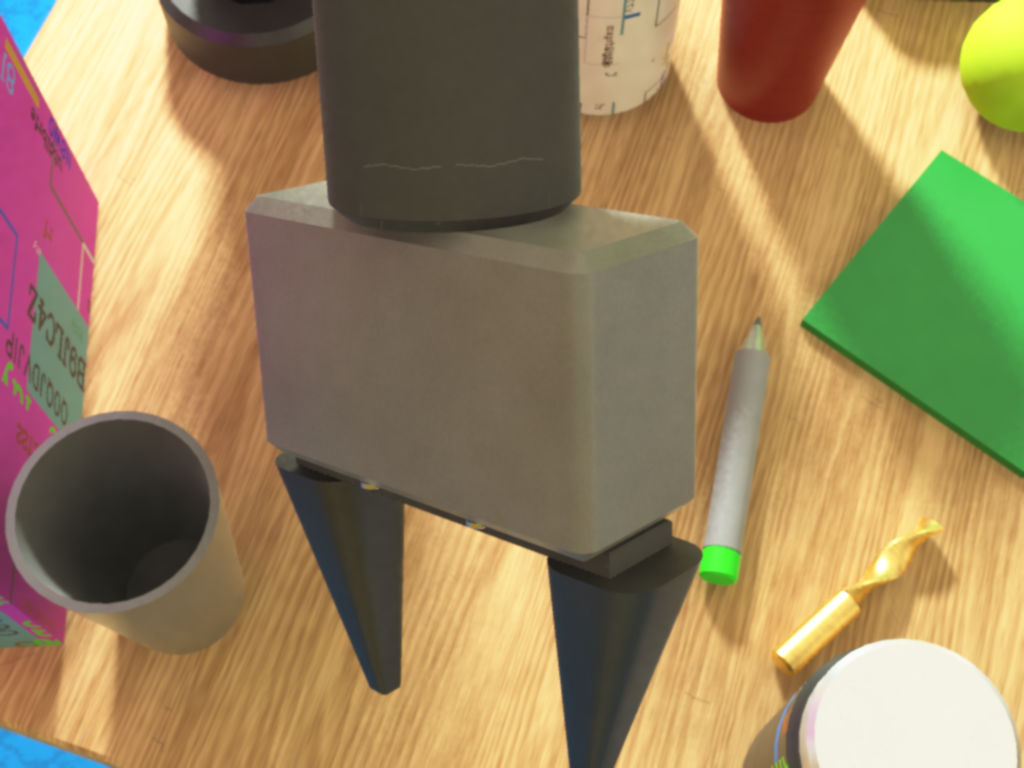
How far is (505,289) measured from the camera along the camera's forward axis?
0.874ft

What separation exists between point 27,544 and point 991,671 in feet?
1.15

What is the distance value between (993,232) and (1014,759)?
0.27 meters

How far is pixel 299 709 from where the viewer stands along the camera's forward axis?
1.699 feet

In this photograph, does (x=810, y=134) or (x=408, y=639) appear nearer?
(x=408, y=639)

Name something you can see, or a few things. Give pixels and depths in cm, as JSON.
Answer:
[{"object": "cup", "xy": [128, 531], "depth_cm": 51.8}, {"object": "marker", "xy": [736, 460], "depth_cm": 54.2}]

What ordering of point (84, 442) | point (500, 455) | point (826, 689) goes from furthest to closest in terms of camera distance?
point (84, 442) → point (826, 689) → point (500, 455)

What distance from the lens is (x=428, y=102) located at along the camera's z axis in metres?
0.26

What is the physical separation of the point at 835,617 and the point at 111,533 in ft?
0.89

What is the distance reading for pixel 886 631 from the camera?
53.0 cm

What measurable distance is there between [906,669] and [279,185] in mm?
344

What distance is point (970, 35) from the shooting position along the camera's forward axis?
23.65 inches

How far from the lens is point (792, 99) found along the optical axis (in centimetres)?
60.5

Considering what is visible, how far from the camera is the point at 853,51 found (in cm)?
63.9

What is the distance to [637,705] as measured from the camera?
12.02 inches

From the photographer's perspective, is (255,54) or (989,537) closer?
(989,537)

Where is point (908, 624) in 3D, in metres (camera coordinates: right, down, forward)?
(0.152, 0.092, 0.531)

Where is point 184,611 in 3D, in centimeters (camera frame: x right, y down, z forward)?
(-10.9, 7.6, 46.2)
